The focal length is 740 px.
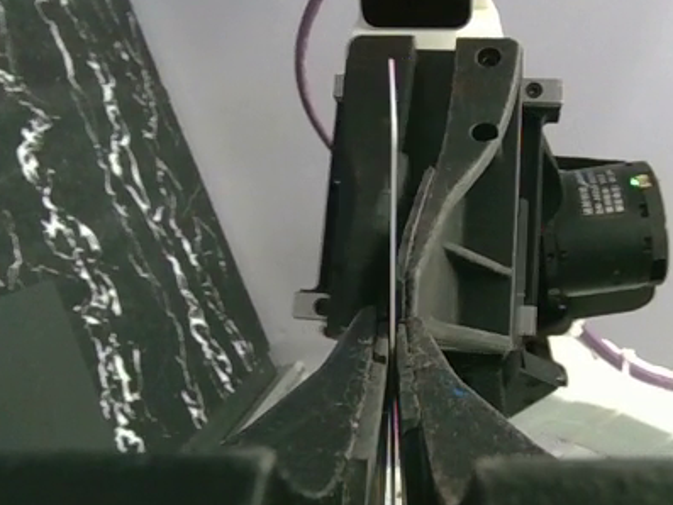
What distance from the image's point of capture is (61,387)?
49.6 cm

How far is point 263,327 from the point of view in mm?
835

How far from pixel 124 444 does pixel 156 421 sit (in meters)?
0.045

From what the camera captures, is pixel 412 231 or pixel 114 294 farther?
pixel 114 294

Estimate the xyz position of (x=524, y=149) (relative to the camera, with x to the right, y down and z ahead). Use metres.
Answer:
(0.066, -0.036, 0.252)

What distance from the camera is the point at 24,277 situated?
20.85 inches

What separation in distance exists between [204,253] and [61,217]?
0.657 ft

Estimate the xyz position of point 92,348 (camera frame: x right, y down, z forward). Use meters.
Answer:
(-0.182, 0.072, 0.572)

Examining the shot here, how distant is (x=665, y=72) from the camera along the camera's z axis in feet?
2.169

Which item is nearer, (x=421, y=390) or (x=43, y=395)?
(x=421, y=390)

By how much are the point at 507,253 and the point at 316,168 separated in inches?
22.97

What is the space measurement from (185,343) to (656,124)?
1.610ft

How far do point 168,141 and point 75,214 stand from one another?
0.188 metres

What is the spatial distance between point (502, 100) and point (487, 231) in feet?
0.133

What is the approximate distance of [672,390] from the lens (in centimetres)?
43.0

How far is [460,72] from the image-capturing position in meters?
0.228

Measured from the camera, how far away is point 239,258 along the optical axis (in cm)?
83.7

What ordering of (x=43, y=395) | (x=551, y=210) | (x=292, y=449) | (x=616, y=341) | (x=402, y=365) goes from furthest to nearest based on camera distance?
1. (x=616, y=341)
2. (x=43, y=395)
3. (x=551, y=210)
4. (x=402, y=365)
5. (x=292, y=449)

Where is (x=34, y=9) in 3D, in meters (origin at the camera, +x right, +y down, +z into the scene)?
(-0.247, -0.201, 0.622)

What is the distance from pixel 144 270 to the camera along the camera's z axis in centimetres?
66.1

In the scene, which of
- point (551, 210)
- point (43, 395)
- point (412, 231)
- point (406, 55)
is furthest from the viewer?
point (43, 395)

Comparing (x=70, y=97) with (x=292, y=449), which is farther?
(x=70, y=97)

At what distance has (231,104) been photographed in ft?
2.626
